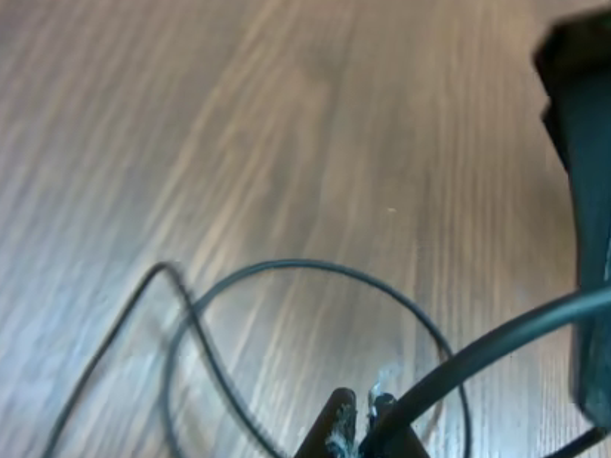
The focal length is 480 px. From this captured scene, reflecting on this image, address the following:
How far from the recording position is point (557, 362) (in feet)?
1.10

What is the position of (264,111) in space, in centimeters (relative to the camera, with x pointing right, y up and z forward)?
(-2.7, 7.9, 33.5)

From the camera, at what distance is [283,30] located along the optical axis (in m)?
0.37

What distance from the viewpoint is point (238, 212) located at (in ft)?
0.99

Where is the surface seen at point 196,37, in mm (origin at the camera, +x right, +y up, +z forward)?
(-72, 129, 340)

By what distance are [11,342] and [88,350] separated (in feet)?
0.10

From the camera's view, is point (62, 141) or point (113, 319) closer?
point (113, 319)

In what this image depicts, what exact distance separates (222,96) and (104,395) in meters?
0.19

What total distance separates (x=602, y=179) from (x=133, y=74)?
0.29 m

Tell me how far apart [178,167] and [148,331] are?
0.324 ft

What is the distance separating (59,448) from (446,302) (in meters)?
0.23

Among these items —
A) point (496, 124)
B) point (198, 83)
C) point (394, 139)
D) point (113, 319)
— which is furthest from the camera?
point (496, 124)

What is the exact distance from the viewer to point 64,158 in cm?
28.1

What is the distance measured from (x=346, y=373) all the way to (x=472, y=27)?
1.163ft

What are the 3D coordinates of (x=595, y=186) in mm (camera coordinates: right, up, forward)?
(62, 9, 96)

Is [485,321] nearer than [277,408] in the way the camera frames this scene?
No

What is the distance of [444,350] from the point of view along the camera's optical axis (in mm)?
309

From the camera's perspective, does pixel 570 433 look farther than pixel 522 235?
No

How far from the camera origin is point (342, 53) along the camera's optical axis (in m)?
0.38

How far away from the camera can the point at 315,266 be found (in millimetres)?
303

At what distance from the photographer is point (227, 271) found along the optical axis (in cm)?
28.4

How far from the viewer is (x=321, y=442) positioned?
69 millimetres

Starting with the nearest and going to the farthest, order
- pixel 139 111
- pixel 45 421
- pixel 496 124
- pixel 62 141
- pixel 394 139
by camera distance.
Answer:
pixel 45 421 < pixel 62 141 < pixel 139 111 < pixel 394 139 < pixel 496 124
